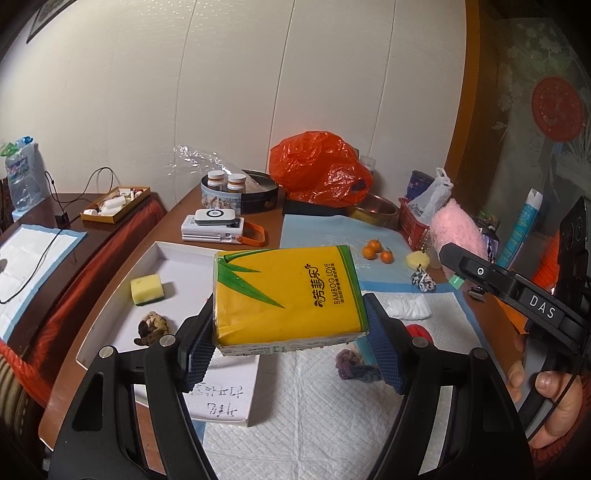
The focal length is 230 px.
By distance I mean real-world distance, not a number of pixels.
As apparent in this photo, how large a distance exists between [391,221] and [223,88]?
0.786 meters

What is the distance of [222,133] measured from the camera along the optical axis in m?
0.769

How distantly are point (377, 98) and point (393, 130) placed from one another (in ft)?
0.479

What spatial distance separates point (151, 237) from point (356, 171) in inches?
22.73

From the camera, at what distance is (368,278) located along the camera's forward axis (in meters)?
0.489

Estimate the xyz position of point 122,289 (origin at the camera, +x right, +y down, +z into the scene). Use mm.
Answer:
(-291, 82, 302)

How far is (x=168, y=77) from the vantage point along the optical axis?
2.028ft

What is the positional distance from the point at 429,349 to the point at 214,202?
25.33 inches

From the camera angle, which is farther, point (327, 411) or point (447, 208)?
point (327, 411)

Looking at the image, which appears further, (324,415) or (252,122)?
(252,122)

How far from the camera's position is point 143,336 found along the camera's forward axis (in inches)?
10.24

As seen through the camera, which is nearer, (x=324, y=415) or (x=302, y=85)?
(x=324, y=415)

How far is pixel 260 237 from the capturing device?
555mm

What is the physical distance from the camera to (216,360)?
274 mm

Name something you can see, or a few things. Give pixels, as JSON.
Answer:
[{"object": "white shallow tray", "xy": [111, 295]}]

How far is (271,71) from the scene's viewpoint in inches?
25.60

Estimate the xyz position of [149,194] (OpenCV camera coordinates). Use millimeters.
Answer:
(-632, -209, 847)

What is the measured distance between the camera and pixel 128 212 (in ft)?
2.294
